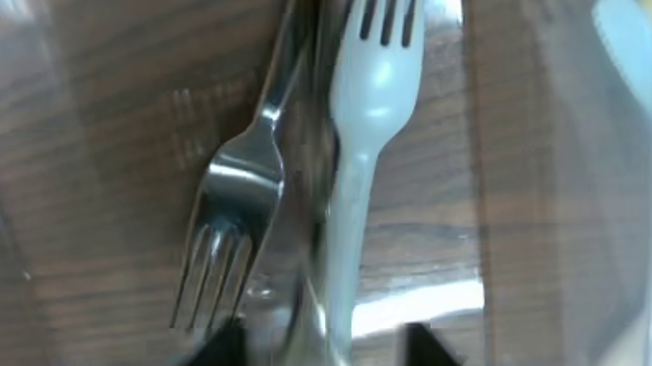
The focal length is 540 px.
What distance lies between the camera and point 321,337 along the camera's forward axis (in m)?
0.195

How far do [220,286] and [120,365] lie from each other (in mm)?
56

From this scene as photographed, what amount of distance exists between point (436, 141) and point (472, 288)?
2.31 inches

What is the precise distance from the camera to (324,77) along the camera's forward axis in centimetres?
15.9

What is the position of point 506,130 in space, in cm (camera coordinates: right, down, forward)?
(6.0, -1.7, 17.5)

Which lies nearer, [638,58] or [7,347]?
[638,58]

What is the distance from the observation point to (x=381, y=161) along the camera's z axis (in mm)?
178

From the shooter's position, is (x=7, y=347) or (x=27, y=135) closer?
(x=27, y=135)

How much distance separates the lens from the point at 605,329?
205 mm

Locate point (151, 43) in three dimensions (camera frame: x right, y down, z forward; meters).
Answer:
(-0.053, -0.043, 0.161)

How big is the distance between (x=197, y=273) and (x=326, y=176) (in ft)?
0.192

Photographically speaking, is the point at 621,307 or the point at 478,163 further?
the point at 621,307

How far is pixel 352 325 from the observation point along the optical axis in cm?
19.7

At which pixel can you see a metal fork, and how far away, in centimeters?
(230, 209), 17.0 centimeters

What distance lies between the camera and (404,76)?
0.149m

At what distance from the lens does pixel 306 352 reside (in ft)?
0.650

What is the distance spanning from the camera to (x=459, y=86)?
0.169m

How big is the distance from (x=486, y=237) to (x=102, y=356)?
14.8 centimetres

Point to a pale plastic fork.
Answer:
(375, 86)
